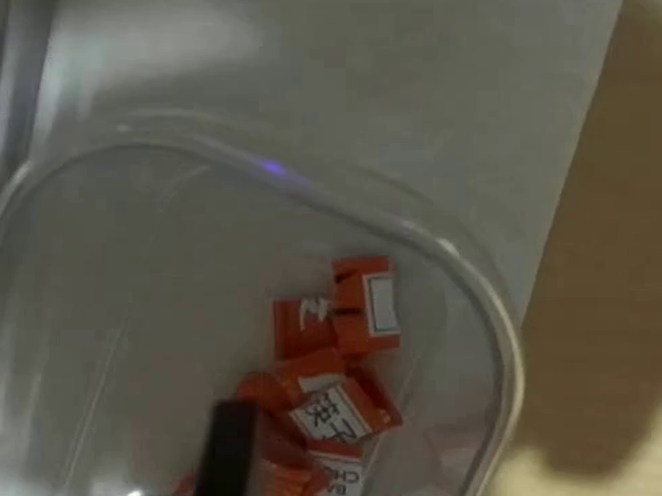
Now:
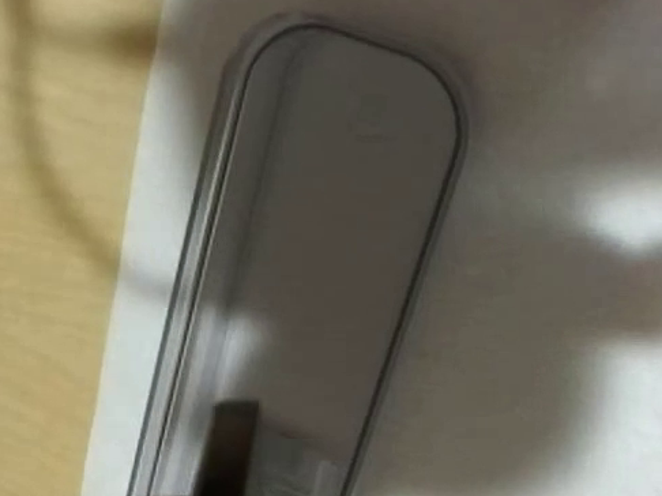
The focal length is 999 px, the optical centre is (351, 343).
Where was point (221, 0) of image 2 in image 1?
out of view
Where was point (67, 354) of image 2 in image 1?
out of view
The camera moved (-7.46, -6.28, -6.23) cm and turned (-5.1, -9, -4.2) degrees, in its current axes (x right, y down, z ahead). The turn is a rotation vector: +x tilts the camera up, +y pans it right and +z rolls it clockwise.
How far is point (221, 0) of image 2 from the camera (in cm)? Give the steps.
In image 1: out of view, so can't triangulate
Depth ≈ 36.2 cm
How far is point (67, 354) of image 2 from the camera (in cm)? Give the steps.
In image 1: out of view, so can't triangulate
Depth ≈ 43.0 cm
